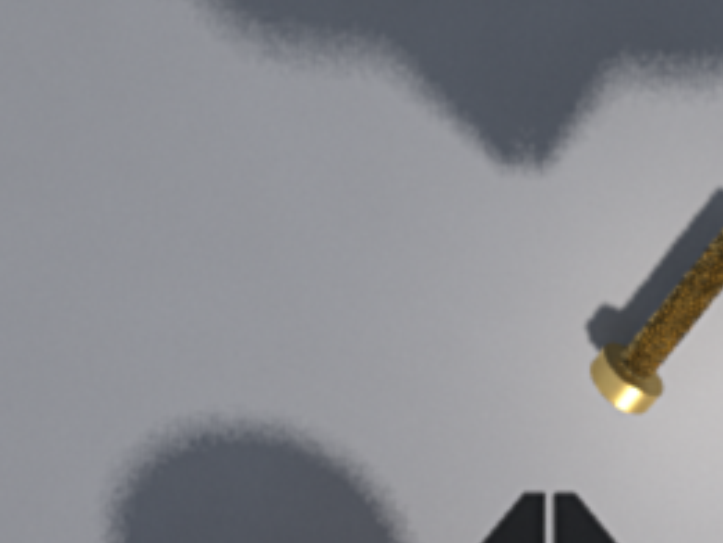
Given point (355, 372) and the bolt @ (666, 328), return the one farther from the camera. Point (355, 372).
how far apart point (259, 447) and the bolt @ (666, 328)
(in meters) 0.101m.
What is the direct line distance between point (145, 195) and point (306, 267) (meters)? 0.037m.
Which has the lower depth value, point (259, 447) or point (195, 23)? Point (195, 23).
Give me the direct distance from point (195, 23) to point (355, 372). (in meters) 0.083m.
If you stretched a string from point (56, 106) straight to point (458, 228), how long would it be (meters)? 0.087m.
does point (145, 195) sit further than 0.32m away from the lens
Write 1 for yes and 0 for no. 0
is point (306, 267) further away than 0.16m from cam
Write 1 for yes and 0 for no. 1
